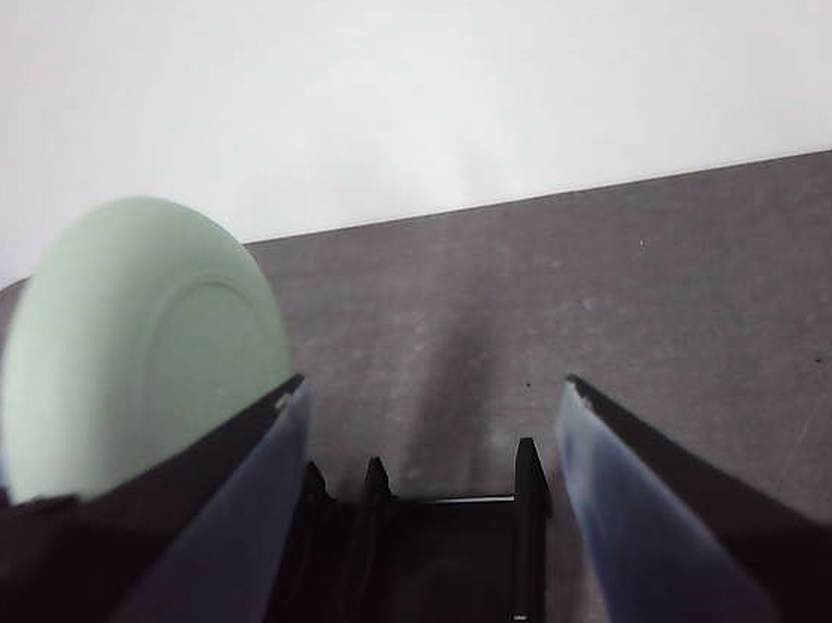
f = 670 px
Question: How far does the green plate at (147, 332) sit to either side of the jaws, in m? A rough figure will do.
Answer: Around 0.13 m left.

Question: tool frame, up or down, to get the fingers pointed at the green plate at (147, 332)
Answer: Move the gripper down.

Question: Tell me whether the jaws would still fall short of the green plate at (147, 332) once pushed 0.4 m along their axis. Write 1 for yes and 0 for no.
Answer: 0

